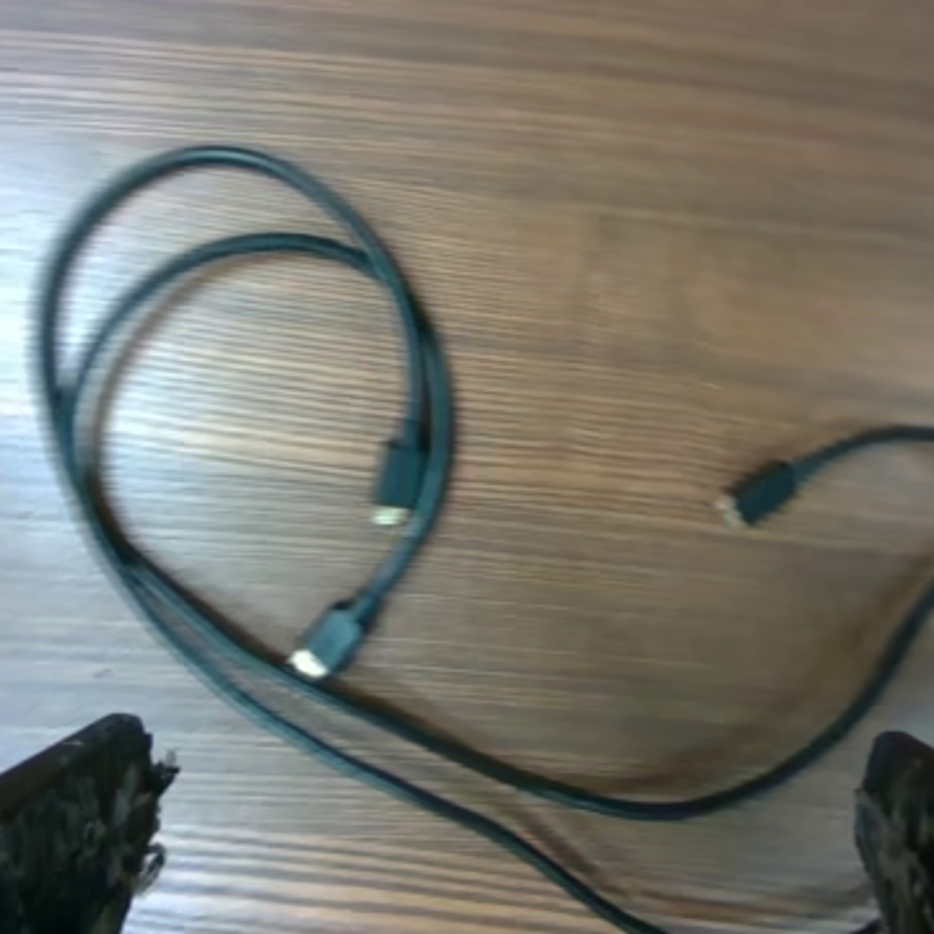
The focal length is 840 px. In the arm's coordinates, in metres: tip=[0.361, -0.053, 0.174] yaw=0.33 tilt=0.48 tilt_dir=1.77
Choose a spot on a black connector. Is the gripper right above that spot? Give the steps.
Black connector: pixel (761, 494)
Spot straight below the gripper: (476, 582)
Offset right in the image ~ 0.094 m
Offset up in the image ~ 0.030 m
Image right, in the arm's axes = (cos(yaw), sin(yaw)) = (cos(0.33), sin(0.33)) = (0.946, 0.324)
Image up, in the arm's axes = (-sin(yaw), cos(yaw)) = (-0.324, 0.946)
Move = offset right * image right + offset up * image up = 0.094 * (0.946, 0.324) + 0.030 * (-0.324, 0.946) = (0.079, 0.059) m
New position = tip + move = (0.361, -0.053) + (0.079, 0.059) = (0.440, 0.006) m
Length of the move = sqrt(0.079**2 + 0.059**2) = 0.099 m
Lined up (within 0.02 m)? 0.099 >= 0.02, so no
